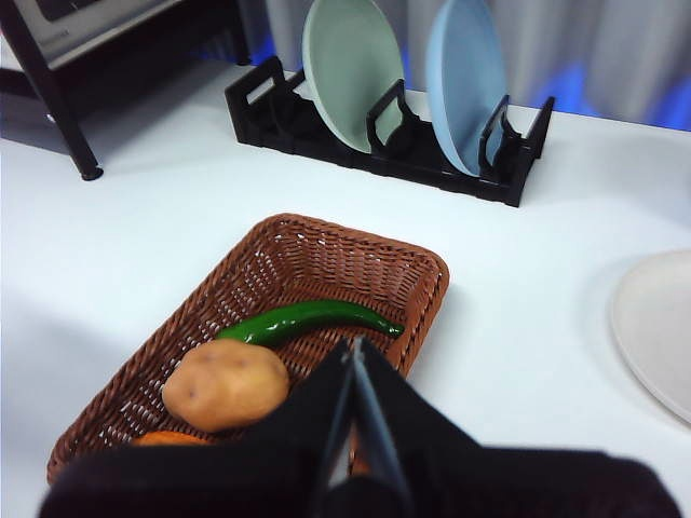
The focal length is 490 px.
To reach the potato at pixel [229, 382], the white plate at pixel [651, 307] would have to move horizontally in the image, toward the left.
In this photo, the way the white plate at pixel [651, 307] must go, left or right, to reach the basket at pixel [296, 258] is left.
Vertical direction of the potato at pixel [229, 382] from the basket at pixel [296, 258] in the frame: down
